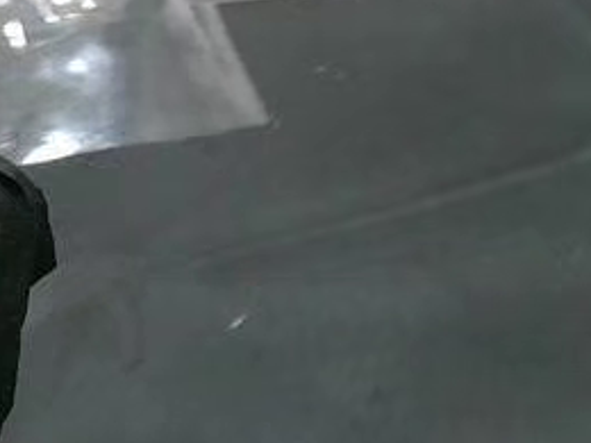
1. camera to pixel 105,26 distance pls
217 mm from the camera.
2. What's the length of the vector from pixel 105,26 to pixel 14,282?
Looks like 133 mm.
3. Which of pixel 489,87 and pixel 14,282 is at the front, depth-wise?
Pixel 14,282, I think.
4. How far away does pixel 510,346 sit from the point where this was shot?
The camera is 161 mm from pixel 510,346.
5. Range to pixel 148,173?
Maybe 183 mm.
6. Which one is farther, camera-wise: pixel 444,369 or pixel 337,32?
It would be pixel 337,32.
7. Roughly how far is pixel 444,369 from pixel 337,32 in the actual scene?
96 mm
